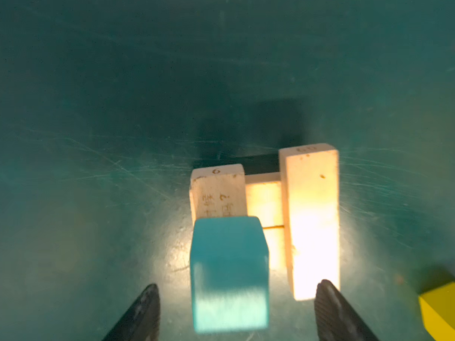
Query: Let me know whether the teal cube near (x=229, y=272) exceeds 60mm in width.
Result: no
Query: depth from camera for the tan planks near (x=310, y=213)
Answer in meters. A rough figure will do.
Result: That's 0.12m.
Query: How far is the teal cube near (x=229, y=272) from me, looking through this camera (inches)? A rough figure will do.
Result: Approximately 4in.
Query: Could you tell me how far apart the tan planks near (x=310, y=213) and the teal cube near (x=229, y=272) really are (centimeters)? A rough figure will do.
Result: Roughly 5cm in a straight line.
